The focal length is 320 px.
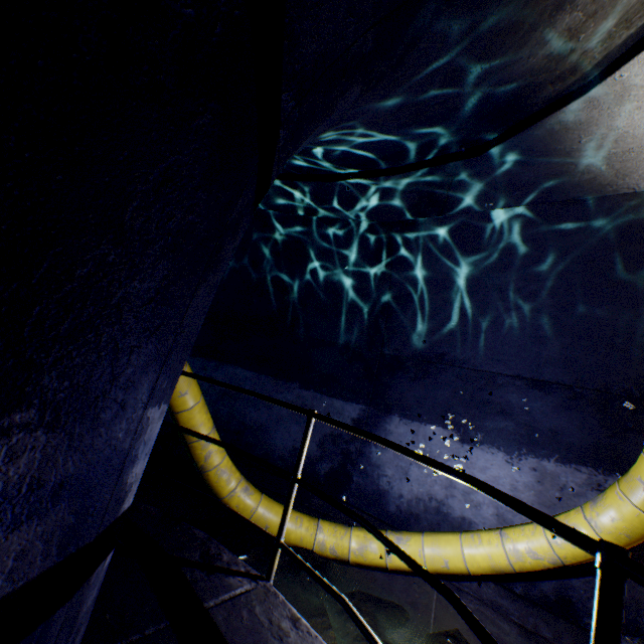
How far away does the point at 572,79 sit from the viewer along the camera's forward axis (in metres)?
2.15

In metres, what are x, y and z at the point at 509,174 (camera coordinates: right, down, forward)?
(1.73, -1.36, 2.97)

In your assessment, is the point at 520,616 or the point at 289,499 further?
the point at 520,616

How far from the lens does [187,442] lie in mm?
3982

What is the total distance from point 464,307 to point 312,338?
2689 mm

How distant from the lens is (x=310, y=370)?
5.99 meters

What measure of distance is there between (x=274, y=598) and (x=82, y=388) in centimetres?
237

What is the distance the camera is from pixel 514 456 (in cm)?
417

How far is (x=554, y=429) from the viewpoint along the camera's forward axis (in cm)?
400

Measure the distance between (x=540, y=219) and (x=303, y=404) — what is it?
447cm

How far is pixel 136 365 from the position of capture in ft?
2.50

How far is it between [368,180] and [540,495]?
14.0 feet

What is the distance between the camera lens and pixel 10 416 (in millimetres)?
521

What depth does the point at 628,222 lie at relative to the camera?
3135 millimetres

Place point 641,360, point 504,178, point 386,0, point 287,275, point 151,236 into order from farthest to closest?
point 287,275, point 641,360, point 504,178, point 386,0, point 151,236

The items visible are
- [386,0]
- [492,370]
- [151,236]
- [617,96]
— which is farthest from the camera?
[492,370]

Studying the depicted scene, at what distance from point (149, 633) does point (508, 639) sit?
12.5 feet

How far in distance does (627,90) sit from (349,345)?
4441mm

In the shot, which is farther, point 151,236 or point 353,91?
point 353,91

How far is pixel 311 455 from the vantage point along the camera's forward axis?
18.5ft

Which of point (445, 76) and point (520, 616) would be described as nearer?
point (445, 76)

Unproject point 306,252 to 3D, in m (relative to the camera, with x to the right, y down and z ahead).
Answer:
(-0.27, -1.19, 5.50)

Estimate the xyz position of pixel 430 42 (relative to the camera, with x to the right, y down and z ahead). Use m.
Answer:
(0.51, -1.33, 1.53)
